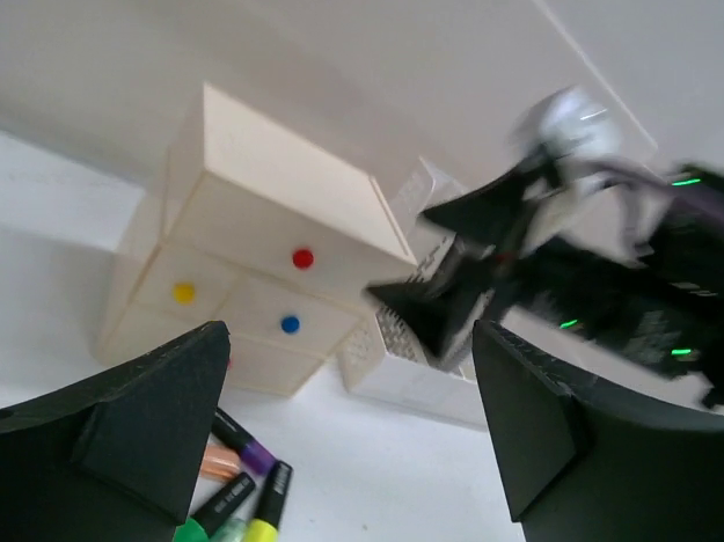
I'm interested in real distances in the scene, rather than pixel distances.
[INFO] line length the spot at (x=144, y=152) to the spot at (x=92, y=271): 23.6cm
[INFO] the spot at (x=304, y=379) observed depth: 54.3cm
[INFO] the spot at (x=209, y=198) vs the spot at (x=144, y=152) nearer: the spot at (x=209, y=198)
[INFO] farthest of the spot at (x=517, y=221) and the spot at (x=362, y=515): the spot at (x=362, y=515)
[INFO] the spot at (x=92, y=271) camera depth: 50.9cm
[INFO] the spot at (x=57, y=410) z-depth: 7.6cm
